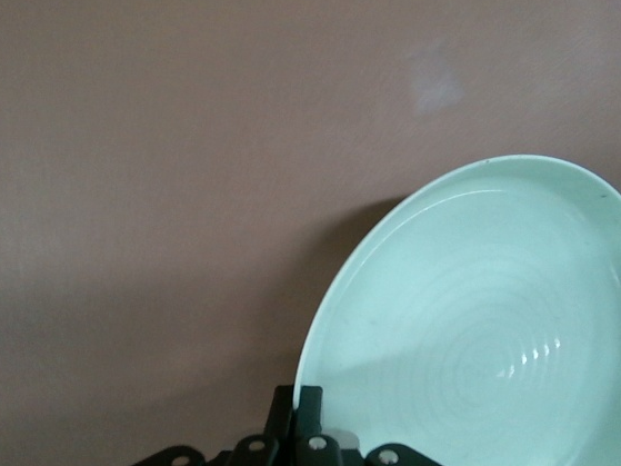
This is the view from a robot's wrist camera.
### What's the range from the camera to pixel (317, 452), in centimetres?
11.2 centimetres.

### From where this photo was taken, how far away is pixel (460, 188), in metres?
0.164 metres.

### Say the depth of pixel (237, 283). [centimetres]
19.4 centimetres.

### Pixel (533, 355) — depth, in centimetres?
18.5 centimetres.

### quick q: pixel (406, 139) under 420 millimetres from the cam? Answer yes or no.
Yes.

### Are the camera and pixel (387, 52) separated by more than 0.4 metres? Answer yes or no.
No.

